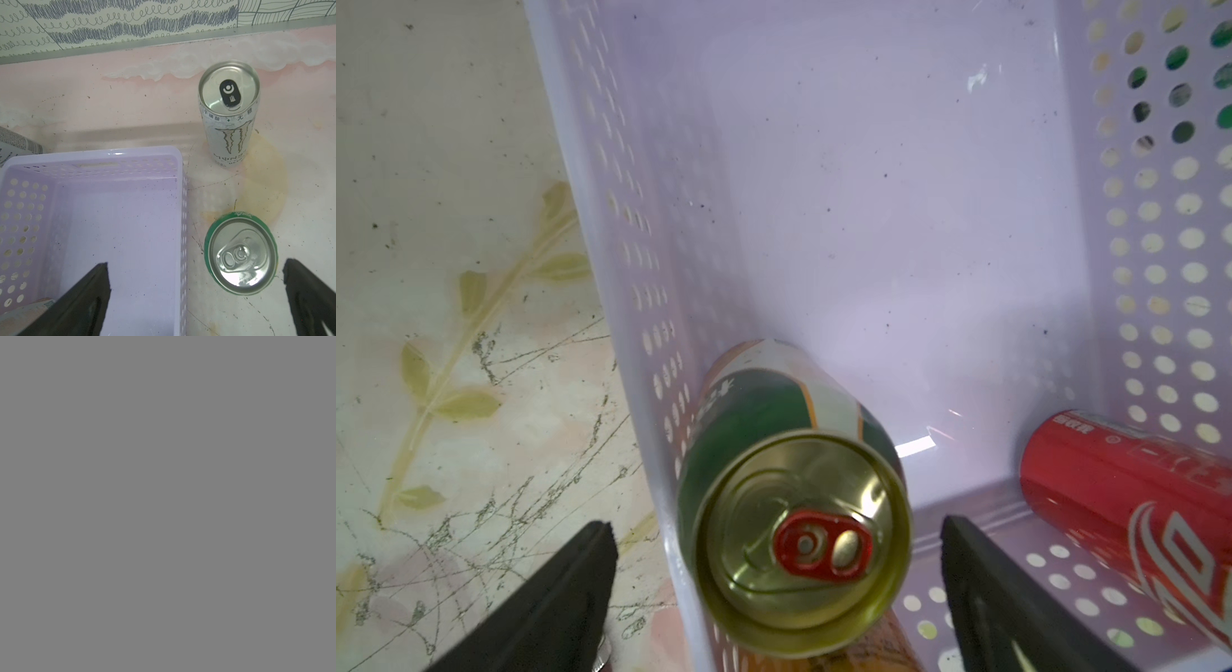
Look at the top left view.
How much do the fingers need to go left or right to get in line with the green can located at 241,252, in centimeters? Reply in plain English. 3.8 cm to the right, more or less.
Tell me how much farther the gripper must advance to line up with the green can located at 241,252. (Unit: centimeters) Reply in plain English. 4.7 cm along the approach axis.
